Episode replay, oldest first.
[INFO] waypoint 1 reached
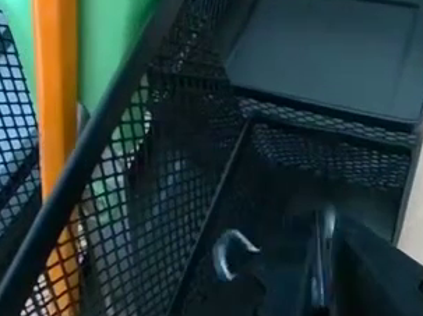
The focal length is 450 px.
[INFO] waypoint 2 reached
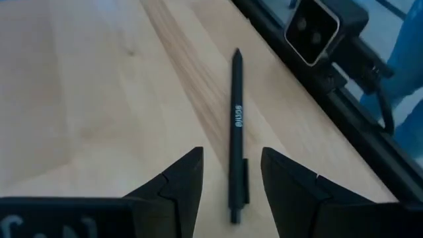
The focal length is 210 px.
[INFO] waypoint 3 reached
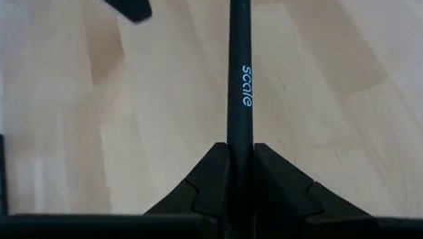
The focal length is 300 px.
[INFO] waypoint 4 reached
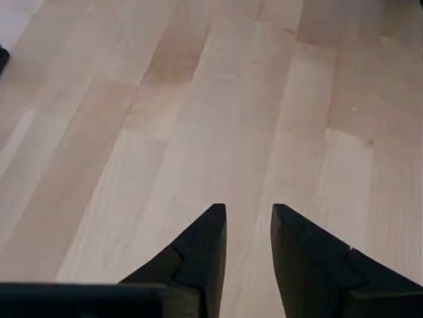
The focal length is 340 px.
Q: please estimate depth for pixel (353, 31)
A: 38.1 cm
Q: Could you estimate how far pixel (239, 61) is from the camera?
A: 35.3 cm
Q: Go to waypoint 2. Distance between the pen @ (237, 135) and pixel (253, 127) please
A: 1.8 cm
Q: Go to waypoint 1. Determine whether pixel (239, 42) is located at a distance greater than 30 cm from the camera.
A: No
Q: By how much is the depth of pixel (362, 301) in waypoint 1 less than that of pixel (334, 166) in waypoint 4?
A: 23.1 cm
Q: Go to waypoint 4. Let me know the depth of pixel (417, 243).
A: 28.1 cm
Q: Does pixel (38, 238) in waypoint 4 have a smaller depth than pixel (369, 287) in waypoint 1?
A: No
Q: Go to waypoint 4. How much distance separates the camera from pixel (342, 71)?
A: 35.5 cm
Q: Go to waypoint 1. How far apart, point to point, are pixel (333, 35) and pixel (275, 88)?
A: 3.7 cm
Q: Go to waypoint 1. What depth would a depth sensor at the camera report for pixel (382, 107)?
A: 17.2 cm
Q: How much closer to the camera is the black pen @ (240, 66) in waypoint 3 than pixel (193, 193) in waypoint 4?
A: 17.3 cm
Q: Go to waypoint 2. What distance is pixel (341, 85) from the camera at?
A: 17.1 cm
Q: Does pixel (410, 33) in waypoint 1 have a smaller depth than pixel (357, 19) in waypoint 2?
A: No
